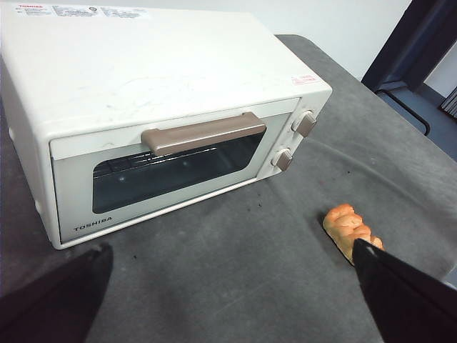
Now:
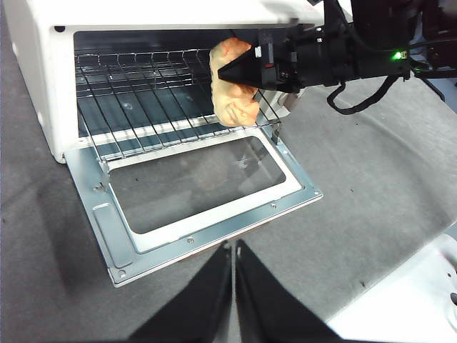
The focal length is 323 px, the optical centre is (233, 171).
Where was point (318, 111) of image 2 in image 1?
[310, 162]
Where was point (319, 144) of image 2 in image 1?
[314, 197]
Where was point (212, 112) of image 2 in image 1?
[207, 177]
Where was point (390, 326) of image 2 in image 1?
out of view
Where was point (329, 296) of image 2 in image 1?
out of view
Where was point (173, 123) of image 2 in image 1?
[170, 196]
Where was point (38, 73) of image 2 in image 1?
[38, 174]
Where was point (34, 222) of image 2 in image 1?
hidden
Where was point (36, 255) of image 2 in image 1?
out of view
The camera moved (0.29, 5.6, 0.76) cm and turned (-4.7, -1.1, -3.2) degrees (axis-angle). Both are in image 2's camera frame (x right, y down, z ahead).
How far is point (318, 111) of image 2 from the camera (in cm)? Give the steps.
In image 1: (310, 162)
Lens distortion: small
Corrected for the turn = (310, 162) rotated by (4.7, 1.1, 3.2) degrees = (318, 140)
Disparity in y = 140 - 111 = 29 px
Pixels from centre = 140 - 171 = -31 px
Depth = (focal length * move down - pixels from centre * move ahead) / disparity = (323 * 5.6 - (-31) * 0.76) / 29 = (1808.8 - (-23.56)) / 29 = 1832.36 / 29 = 63.2 cm
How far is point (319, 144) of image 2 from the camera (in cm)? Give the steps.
In image 1: (314, 197)
Lens distortion: small
Corrected for the turn = (314, 197) rotated by (4.7, 1.1, 3.2) degrees = (319, 175)
Disparity in y = 175 - 144 = 31 px
Pixels from centre = 175 - 171 = 4 px
Depth = (focal length * move down - pixels from centre * move ahead) / disparity = (323 * 5.6 - 4 * 0.76) / 31 = (1808.8 - 3.04) / 31 = 1805.76 / 31 = 58.3 cm
